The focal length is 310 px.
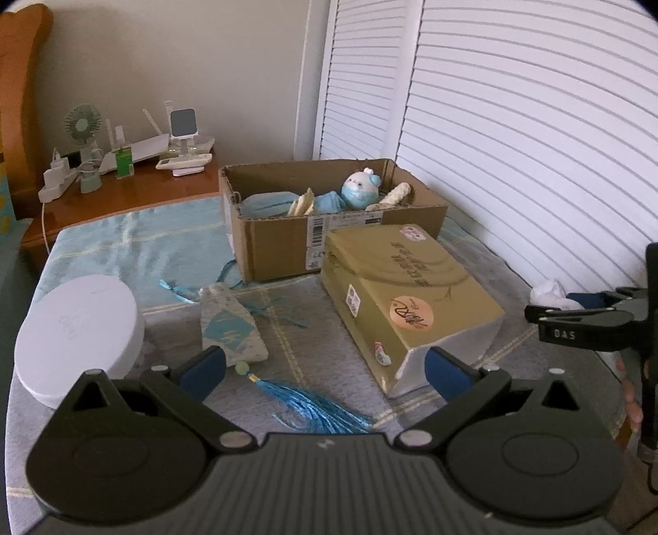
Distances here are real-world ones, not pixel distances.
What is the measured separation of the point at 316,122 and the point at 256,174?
2.204ft

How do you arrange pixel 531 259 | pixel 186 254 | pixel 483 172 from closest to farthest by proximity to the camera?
1. pixel 186 254
2. pixel 531 259
3. pixel 483 172

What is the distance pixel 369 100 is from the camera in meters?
0.629

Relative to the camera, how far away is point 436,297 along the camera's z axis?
0.656 feet

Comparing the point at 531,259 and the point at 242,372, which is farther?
the point at 531,259

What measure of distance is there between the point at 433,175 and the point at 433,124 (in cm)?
8.7

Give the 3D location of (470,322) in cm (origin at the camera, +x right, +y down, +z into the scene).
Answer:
(9.6, 3.1, 18.6)

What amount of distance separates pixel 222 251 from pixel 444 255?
0.222 m

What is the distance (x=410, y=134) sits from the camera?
1.628 ft

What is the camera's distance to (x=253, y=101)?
2.649 feet

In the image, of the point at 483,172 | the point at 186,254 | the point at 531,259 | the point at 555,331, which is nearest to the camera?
the point at 555,331

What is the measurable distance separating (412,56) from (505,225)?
0.334 meters

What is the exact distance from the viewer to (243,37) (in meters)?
0.663

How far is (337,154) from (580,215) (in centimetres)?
69.3

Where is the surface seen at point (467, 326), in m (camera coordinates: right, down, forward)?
(0.093, 0.032, 0.183)

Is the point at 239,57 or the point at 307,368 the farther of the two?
the point at 239,57

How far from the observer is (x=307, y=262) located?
0.284 m

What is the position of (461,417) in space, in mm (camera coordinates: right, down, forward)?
(34, 35, 65)

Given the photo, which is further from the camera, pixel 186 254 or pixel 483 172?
pixel 483 172

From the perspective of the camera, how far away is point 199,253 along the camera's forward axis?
0.309m

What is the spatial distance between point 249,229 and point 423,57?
1.454 ft

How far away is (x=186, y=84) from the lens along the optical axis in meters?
0.686

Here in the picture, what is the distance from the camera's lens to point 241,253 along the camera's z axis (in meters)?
0.262
